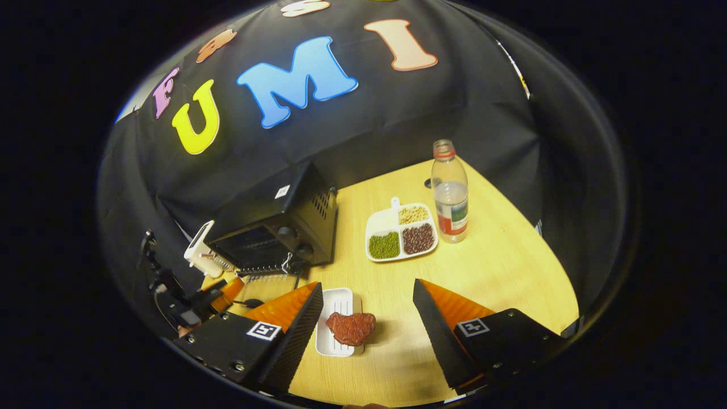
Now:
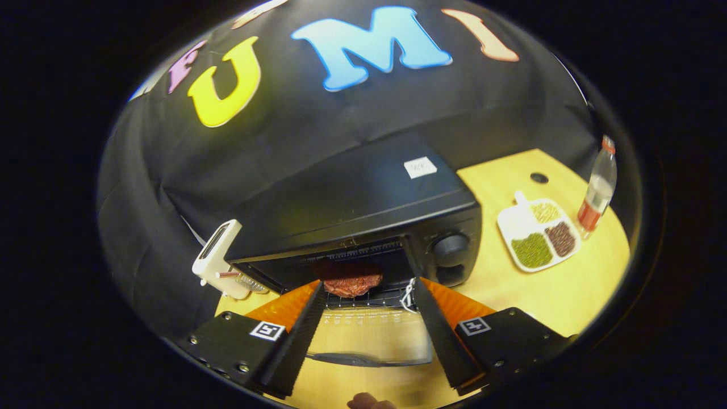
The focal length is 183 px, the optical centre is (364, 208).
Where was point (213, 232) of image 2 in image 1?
[198, 230]
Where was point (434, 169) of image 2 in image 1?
[285, 193]
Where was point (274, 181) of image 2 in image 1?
[238, 192]
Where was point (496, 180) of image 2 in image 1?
[392, 187]
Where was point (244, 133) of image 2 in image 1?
[216, 158]
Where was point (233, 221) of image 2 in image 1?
[211, 221]
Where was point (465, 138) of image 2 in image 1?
[367, 154]
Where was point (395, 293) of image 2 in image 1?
[283, 261]
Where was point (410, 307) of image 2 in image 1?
[289, 270]
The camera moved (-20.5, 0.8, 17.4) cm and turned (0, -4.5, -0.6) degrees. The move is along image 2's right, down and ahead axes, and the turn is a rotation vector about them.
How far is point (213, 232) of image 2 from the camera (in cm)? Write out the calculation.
In image 1: (198, 230)
Lens distortion: too large to triangulate
Depth ≈ 47.8 cm
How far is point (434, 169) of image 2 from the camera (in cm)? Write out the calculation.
In image 1: (285, 193)
Lens distortion: too large to triangulate
Depth ≈ 19.0 cm
